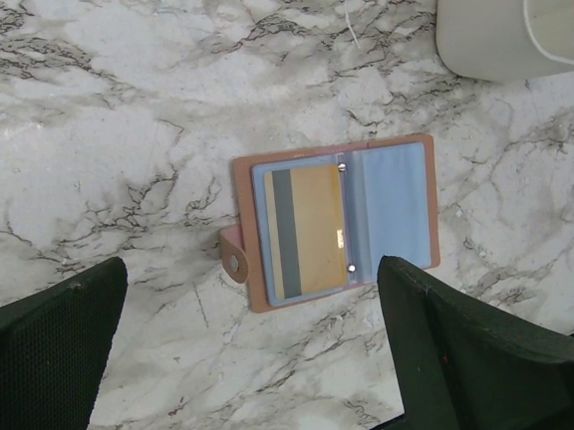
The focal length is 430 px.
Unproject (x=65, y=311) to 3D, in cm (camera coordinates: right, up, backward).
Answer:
(-5.4, -2.3, -10.2)

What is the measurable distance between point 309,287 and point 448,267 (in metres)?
0.13

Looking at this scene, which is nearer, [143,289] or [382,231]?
[143,289]

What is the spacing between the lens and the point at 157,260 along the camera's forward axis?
0.26 metres

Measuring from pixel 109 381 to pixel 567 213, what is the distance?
418mm

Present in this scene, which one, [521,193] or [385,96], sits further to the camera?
[521,193]

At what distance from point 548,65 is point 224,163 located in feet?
0.72

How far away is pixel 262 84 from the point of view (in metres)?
0.28

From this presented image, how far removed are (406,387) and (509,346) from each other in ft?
0.19

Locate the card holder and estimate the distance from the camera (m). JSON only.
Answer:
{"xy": [336, 223], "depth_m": 0.298}

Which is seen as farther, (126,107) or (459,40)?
(459,40)

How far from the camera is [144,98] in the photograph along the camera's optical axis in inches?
9.82

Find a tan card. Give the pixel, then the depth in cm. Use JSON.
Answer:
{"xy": [307, 230], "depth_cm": 29.0}

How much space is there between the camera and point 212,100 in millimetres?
266

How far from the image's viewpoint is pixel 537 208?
39.7 cm

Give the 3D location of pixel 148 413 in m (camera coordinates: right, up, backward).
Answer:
(-0.087, -0.125, -0.268)

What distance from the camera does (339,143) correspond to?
30.6 cm

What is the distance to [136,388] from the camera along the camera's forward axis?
263 millimetres

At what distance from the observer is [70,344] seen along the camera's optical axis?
0.10 meters
